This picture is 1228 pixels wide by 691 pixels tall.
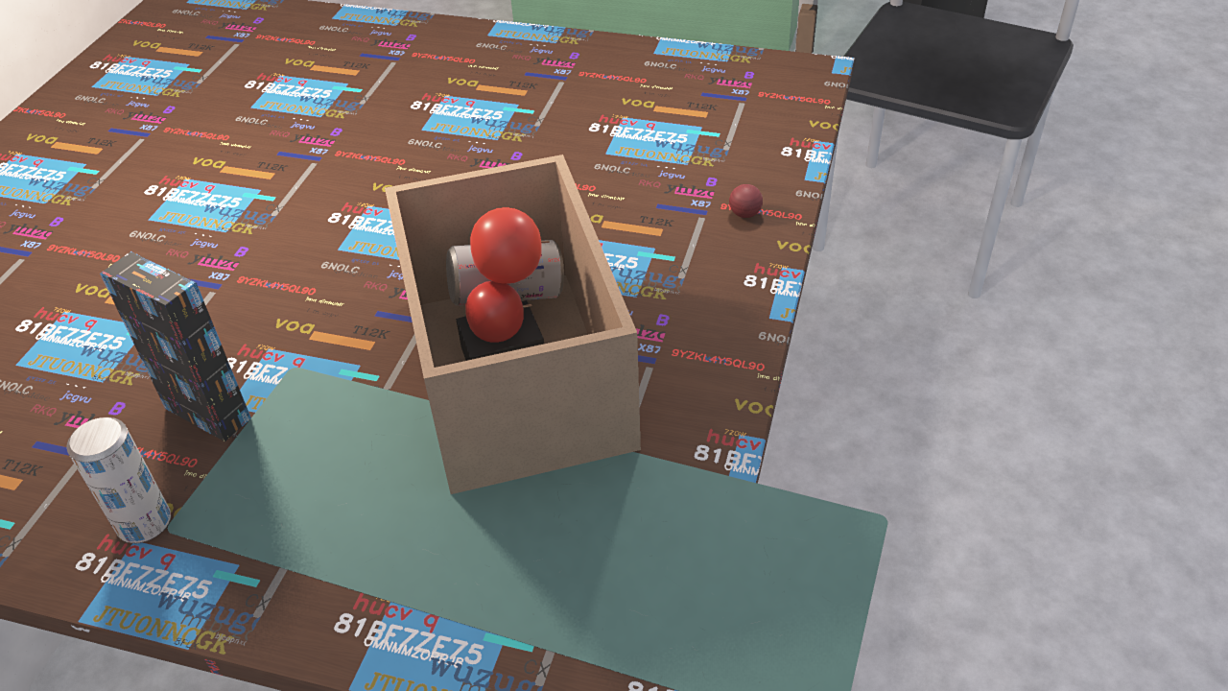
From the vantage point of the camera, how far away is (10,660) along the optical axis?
1.846 meters

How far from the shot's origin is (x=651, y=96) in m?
1.621

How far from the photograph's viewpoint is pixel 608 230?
140.0cm

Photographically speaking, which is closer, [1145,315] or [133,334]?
[133,334]

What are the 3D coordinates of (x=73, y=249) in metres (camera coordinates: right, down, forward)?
(-0.697, -0.124, 1.414)

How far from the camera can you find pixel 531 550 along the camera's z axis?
3.465 feet

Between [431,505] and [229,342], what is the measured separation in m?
0.360

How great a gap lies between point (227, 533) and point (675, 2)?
2.568 m

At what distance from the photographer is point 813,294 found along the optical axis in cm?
254.7

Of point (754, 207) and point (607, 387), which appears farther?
point (754, 207)

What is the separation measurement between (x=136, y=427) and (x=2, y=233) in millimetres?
449

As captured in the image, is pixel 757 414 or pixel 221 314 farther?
pixel 221 314

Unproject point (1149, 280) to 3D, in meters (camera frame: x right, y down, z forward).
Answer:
(1.240, -0.150, 2.538)

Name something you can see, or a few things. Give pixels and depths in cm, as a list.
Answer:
- ball (745, 201): 137.8 cm

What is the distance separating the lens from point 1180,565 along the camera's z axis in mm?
1993

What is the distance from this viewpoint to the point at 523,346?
119.0 cm

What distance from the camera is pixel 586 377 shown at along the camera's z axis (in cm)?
104.4

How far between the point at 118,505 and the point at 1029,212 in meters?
2.319
